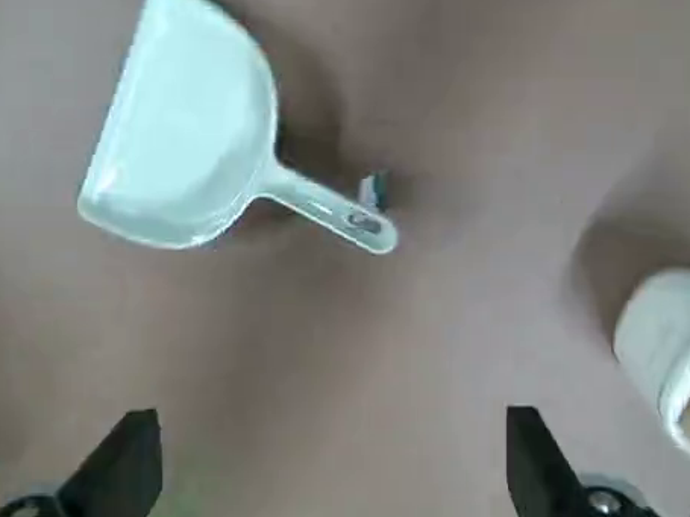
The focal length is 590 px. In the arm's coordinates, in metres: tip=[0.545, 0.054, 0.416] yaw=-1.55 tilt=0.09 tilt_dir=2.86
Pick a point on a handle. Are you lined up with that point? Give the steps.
Handle: pixel (360, 225)
Going straight down, the gripper lands at: (373, 183)
Gap right in the image ~ -0.011 m
Gap up in the image ~ -0.029 m
Image right, in the arm's axes = (cos(yaw), sin(yaw)) = (cos(-1.55), sin(-1.55)) = (0.021, -1.000)
Image up, in the arm's axes = (-sin(yaw), cos(yaw)) = (1.000, 0.021)
Move = gap right * image right + gap up * image up = -0.011 * (0.021, -1.000) + (-0.029) * (1.000, 0.021) = (-0.029, 0.010) m
New position = tip + move = (0.545, 0.054) + (-0.029, 0.010) = (0.516, 0.064) m
Length of the move = sqrt((-0.029)**2 + 0.010**2) = 0.031 m
Lined up (within 0.02 m)? 0.031 >= 0.02, so no
